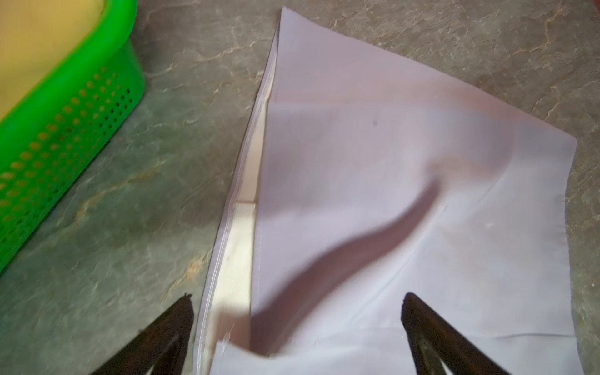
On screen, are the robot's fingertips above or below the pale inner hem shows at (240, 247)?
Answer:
below
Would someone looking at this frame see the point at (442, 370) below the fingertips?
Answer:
yes
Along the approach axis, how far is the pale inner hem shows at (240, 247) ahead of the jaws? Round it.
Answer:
4 inches
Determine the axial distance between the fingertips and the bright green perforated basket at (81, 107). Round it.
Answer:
4 inches
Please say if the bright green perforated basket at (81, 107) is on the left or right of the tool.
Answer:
left
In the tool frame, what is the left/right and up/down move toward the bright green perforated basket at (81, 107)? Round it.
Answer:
left: 6 inches and up: 3 inches
